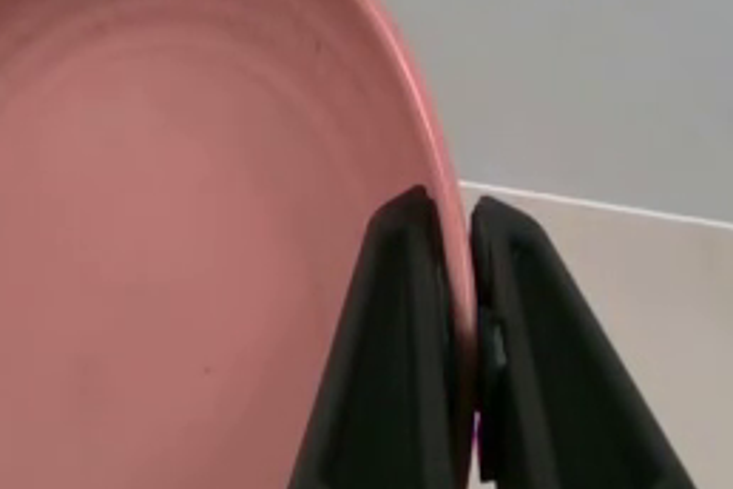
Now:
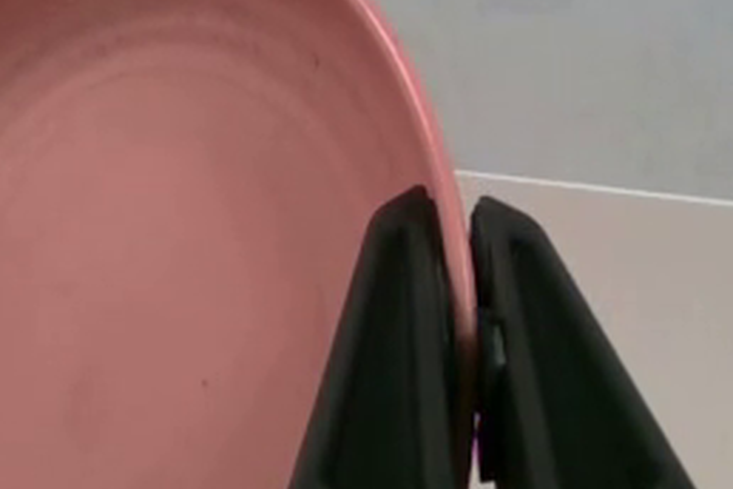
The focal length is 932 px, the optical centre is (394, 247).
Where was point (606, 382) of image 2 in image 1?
on the gripper
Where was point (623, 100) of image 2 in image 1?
[541, 94]
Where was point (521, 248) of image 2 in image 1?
on the gripper
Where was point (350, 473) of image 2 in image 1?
on the gripper
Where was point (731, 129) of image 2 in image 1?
[660, 131]
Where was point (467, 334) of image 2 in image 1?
on the gripper
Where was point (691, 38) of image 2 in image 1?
[615, 28]
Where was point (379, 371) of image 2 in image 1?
on the gripper
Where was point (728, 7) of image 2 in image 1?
out of view
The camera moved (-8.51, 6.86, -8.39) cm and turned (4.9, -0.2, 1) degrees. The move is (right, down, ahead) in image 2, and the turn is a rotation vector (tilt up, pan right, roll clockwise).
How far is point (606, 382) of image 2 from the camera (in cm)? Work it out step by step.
Match in image 1: it moves with the camera, so can't triangulate
Depth: about 8.9 cm
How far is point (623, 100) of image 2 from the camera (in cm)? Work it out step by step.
Match in image 1: (541, 94)
Lens distortion: small
Corrected for the turn = (541, 94) rotated by (-4.9, 0.2, -1) degrees = (541, 172)
Shift in x = 541 - 623 = -82 px
Pixels from centre = 541 - 394 = 147 px
Depth = (focal length * move right - pixels from centre * move ahead) / shift = (932 * (-8.51) - 147 * (-8.39)) / (-82) = (-7931.32 - (-1233.33)) / (-82) = -6697.99 / (-82) = 81.7 cm
